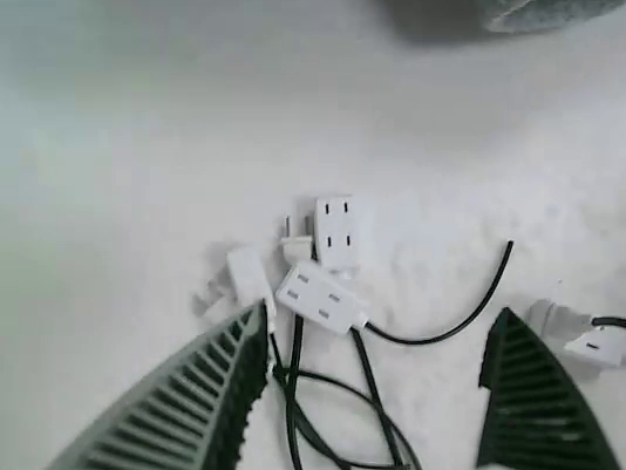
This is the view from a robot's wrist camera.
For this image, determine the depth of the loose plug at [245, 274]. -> about 31.5 cm
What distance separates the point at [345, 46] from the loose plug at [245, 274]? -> about 17.4 cm
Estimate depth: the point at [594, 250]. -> about 33.3 cm
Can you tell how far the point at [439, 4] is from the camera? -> about 36.5 cm
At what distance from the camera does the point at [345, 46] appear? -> about 36.6 cm
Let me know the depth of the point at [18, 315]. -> about 34.3 cm
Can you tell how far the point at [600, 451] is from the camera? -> about 8.5 cm
